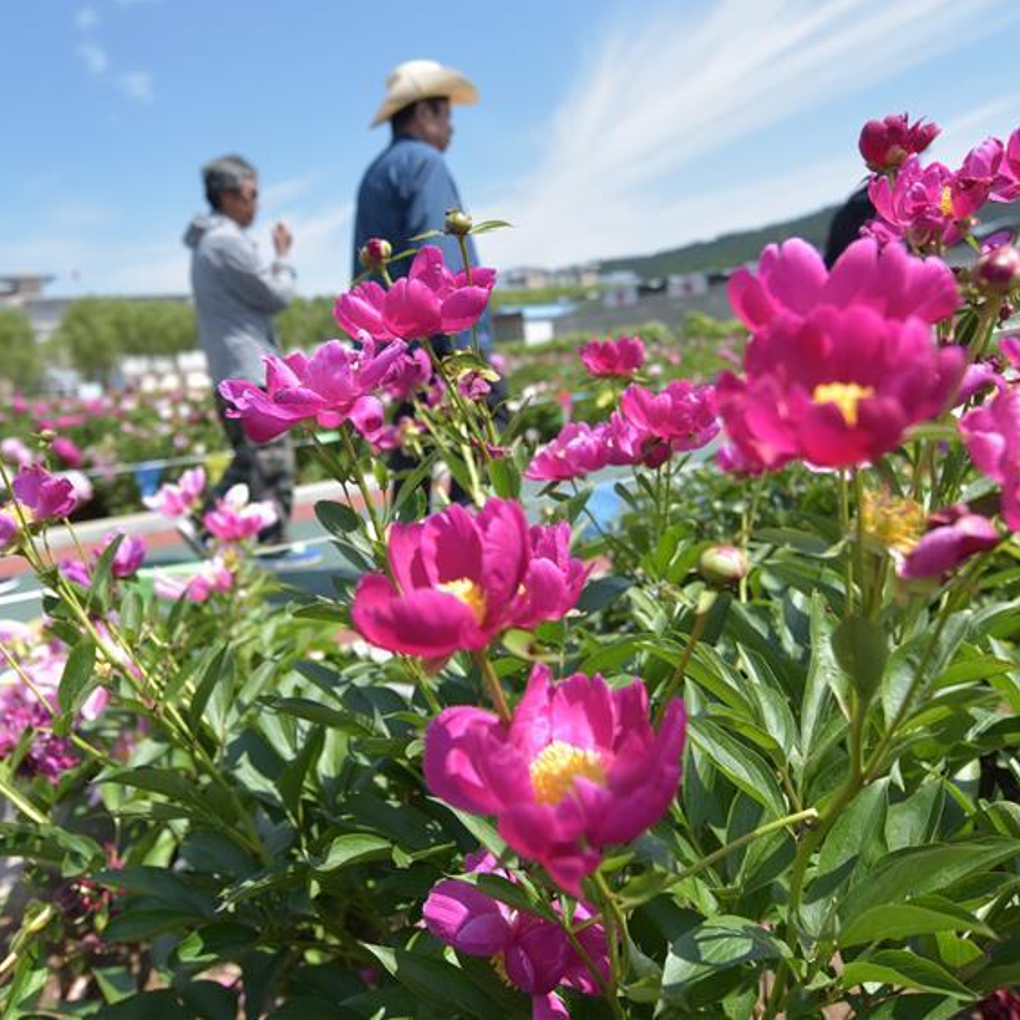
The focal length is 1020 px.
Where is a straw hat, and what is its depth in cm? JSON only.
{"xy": [424, 87], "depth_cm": 343.9}
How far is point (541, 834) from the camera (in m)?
1.020
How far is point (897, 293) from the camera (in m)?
1.092
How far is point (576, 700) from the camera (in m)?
1.132
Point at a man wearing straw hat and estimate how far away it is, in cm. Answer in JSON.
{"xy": [415, 169], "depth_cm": 327.4}
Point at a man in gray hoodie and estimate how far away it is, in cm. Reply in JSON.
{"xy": [241, 324], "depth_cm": 397.0}
